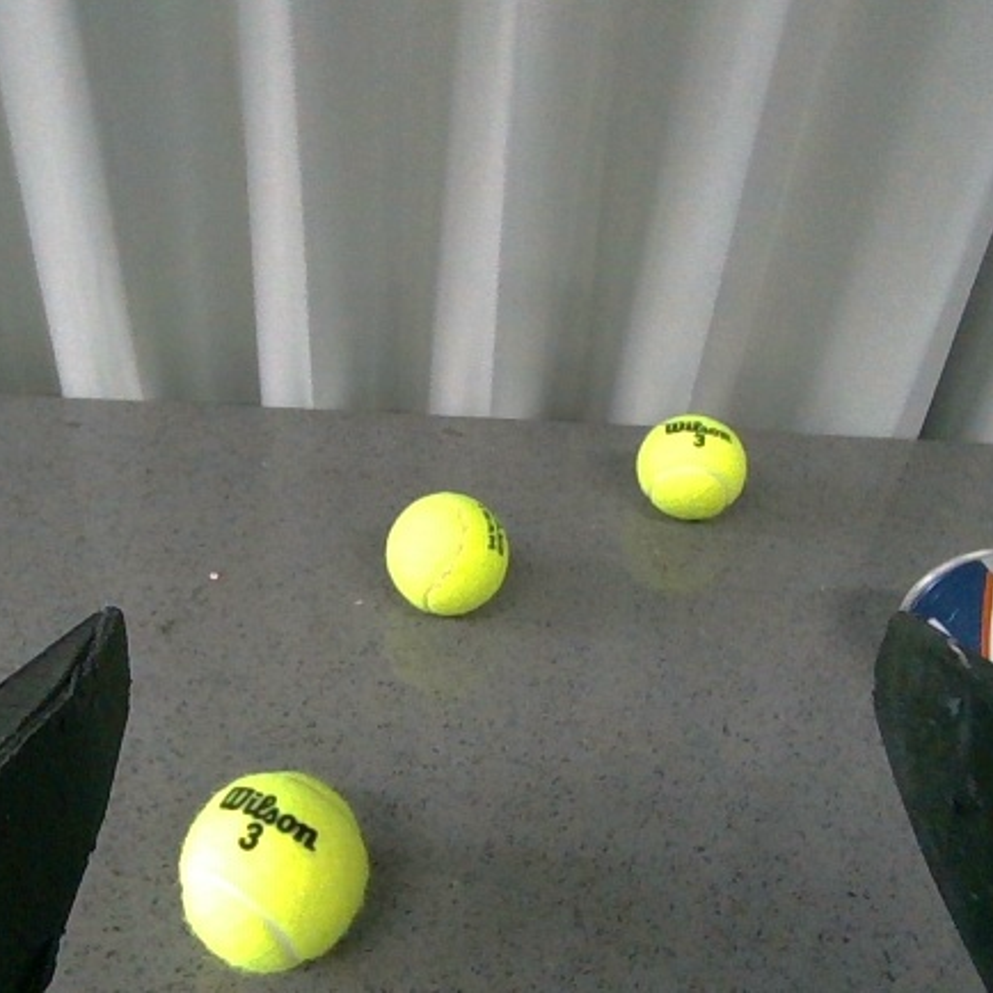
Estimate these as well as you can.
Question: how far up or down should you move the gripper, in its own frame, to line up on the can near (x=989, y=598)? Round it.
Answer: down 8 inches

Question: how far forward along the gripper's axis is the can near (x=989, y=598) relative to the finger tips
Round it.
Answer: 10 inches

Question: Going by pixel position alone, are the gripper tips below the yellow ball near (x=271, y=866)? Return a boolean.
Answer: false

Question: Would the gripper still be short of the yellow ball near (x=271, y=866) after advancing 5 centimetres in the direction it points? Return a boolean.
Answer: true

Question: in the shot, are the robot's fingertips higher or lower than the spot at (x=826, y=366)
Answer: lower

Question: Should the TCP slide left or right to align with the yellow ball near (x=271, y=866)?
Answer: left

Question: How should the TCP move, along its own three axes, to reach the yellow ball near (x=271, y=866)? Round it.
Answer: left 2 inches, down 8 inches, forward 5 inches

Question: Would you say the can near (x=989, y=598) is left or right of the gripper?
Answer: right

